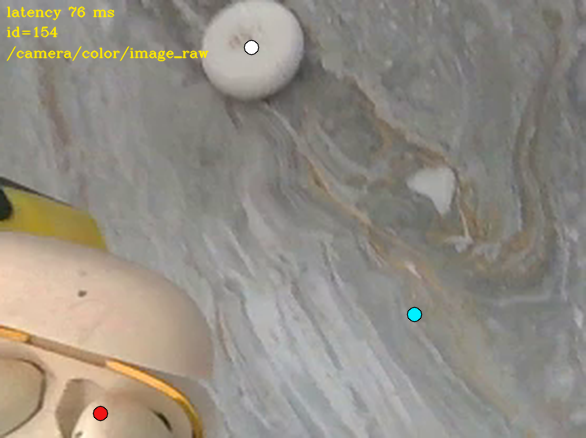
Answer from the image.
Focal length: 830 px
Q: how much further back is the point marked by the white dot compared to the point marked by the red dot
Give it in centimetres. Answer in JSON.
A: {"estimate_cm": 25.7}
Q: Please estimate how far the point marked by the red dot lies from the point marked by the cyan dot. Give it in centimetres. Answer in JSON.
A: {"estimate_cm": 23.8}
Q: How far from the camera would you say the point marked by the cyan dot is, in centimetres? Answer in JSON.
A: {"estimate_cm": 35.1}
